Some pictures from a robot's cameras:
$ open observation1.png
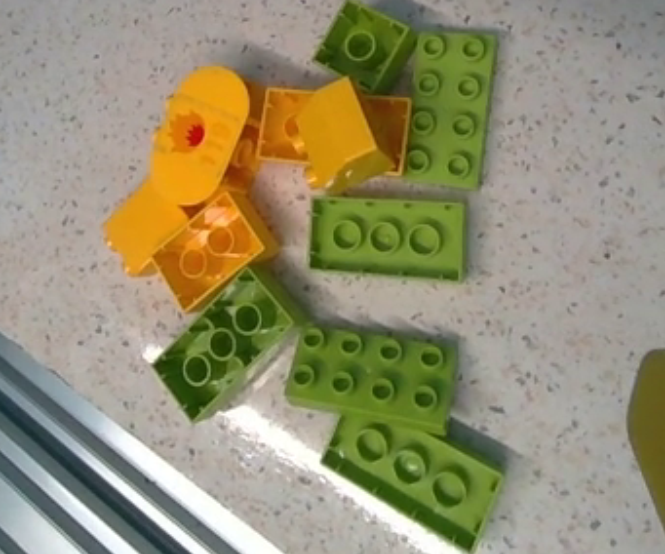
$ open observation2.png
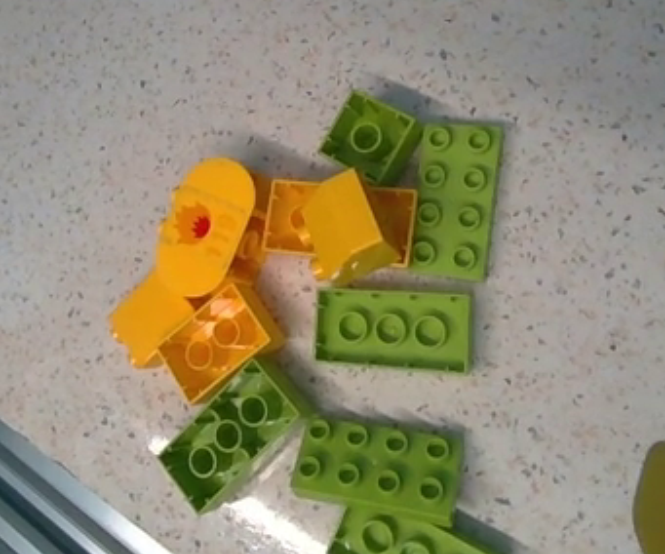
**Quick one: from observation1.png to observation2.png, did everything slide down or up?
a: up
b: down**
b

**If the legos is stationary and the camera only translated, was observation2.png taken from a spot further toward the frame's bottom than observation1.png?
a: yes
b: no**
b

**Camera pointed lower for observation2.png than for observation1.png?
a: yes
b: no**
b

